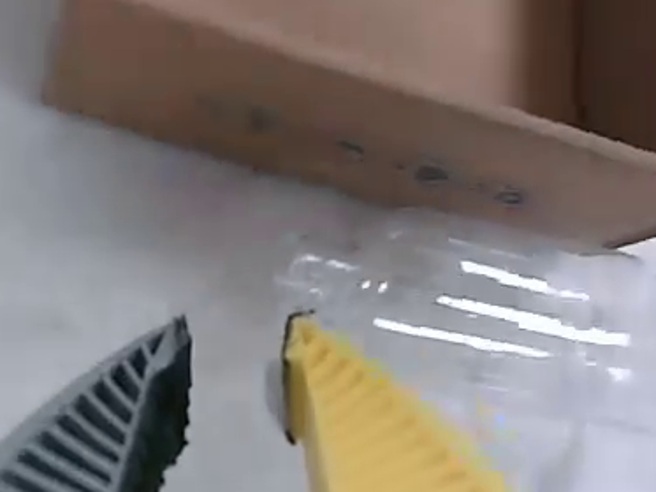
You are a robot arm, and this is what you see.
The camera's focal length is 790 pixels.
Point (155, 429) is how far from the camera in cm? 11 centimeters
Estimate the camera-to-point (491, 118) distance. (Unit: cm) 17 centimeters
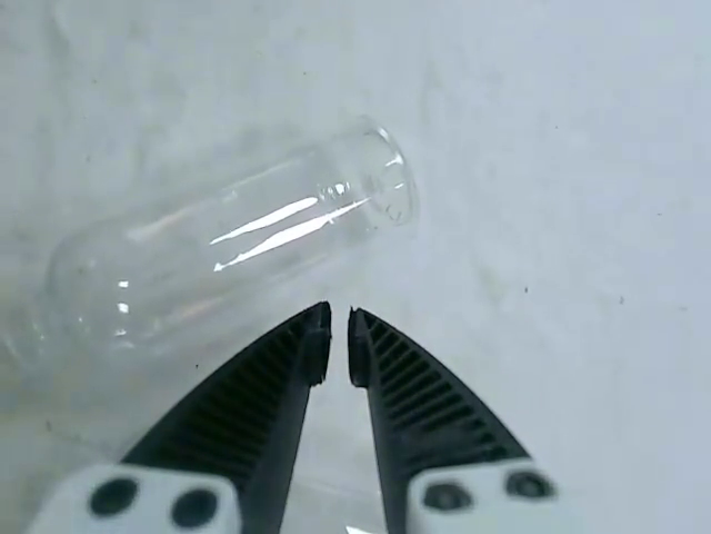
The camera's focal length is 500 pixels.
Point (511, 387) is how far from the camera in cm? 19 centimeters
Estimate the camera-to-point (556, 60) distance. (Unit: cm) 24 centimeters
